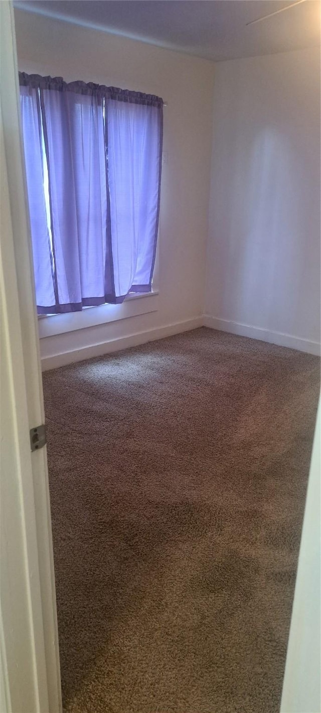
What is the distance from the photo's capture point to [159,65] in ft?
12.3

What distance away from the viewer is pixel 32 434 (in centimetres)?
106

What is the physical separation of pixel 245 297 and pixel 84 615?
10.8ft

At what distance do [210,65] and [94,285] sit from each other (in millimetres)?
2134

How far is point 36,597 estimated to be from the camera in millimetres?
1131

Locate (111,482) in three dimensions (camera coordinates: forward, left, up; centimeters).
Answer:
(239, 23, -60)

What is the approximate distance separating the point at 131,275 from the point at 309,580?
11.1 ft

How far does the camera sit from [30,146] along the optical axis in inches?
118

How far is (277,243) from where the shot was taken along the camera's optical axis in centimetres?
417

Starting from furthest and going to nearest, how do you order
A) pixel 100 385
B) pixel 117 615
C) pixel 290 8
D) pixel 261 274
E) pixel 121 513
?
1. pixel 261 274
2. pixel 100 385
3. pixel 290 8
4. pixel 121 513
5. pixel 117 615

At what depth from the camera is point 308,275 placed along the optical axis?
4047 millimetres

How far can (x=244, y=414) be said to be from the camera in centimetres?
310

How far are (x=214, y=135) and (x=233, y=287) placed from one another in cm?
132

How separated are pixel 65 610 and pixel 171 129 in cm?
352

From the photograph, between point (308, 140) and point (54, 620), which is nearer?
point (54, 620)

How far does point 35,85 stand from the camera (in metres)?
2.95

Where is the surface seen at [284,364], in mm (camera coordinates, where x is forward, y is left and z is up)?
(3932, -963, -58)

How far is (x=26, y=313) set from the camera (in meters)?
1.01

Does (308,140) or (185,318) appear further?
(185,318)

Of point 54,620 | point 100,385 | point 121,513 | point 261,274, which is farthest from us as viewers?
point 261,274

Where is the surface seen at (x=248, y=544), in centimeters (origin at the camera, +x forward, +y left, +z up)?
(204, -35, -76)

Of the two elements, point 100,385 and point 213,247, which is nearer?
point 100,385

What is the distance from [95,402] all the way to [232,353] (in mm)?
1398
